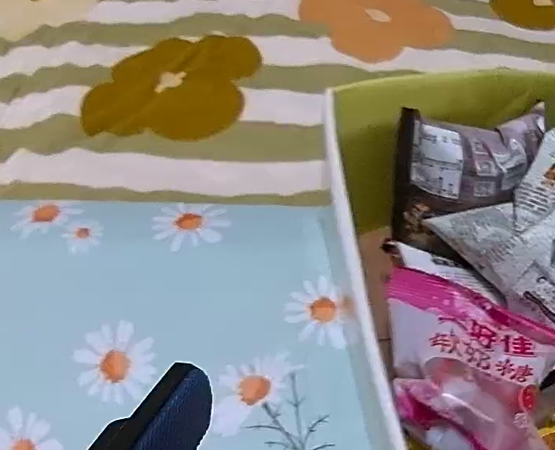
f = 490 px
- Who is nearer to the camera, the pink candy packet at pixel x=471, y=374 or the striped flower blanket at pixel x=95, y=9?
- The pink candy packet is nearer.
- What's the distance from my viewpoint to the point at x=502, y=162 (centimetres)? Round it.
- About 28 cm.
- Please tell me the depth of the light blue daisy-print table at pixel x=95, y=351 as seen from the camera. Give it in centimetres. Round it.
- Around 32 cm.
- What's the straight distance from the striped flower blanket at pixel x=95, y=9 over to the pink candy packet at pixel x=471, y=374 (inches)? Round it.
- About 37 in, straight-line.
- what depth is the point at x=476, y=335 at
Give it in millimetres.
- Maybe 216 mm.
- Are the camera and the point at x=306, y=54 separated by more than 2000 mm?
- No.
